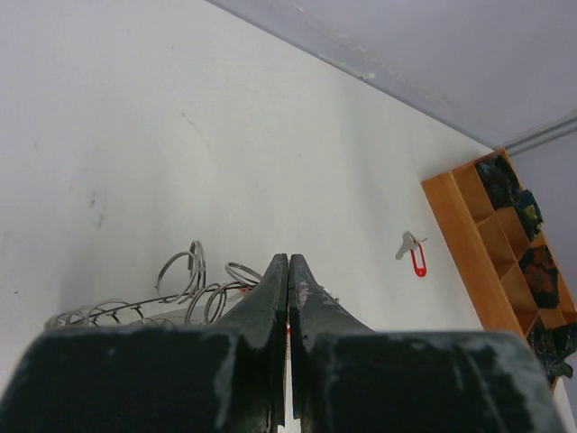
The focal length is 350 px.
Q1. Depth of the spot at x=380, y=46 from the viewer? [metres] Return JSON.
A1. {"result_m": 0.486}

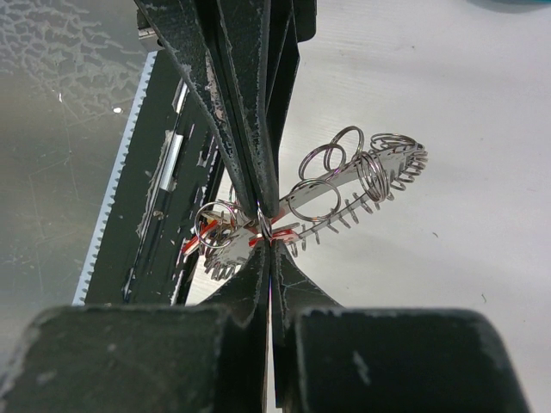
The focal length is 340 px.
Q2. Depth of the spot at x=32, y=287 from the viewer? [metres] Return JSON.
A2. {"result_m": 0.420}

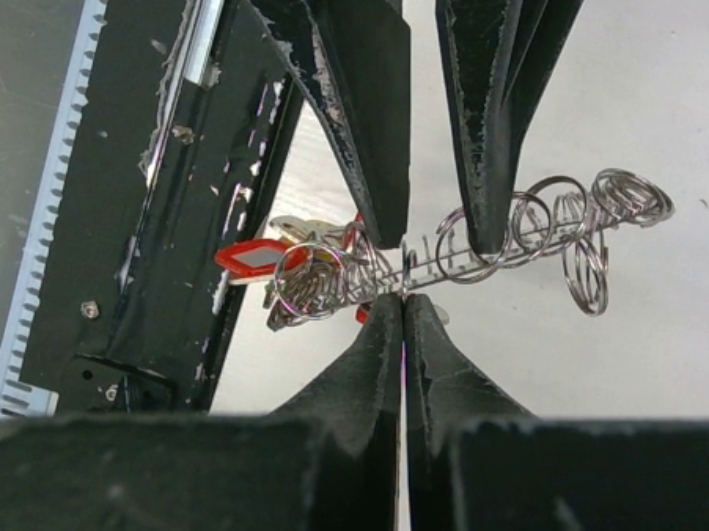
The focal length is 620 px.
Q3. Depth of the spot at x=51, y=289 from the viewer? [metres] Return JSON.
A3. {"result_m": 0.403}

